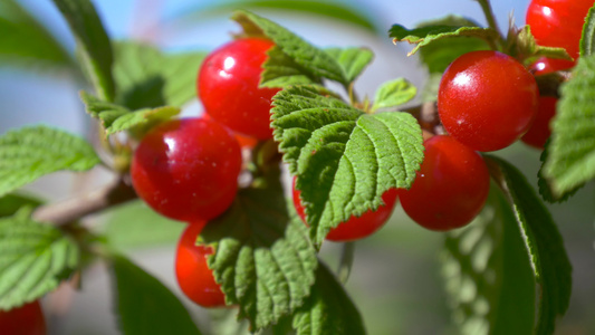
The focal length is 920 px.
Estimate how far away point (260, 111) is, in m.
0.111
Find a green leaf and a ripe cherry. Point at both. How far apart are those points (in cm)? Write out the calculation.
Green leaf: pixel (261, 255), depth ~ 10.9 cm
Ripe cherry: pixel (188, 169), depth ~ 10.9 cm
Gap in the image plane ~ 1.3 cm
Depth gap = 10.9 - 10.9 = 0.0 cm
Total distance = sqrt(gap in the image plane**2 + depth gap**2) = sqrt(1.3**2 + 0.0**2) = 1.3 cm
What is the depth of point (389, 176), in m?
0.092
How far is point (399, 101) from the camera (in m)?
0.110
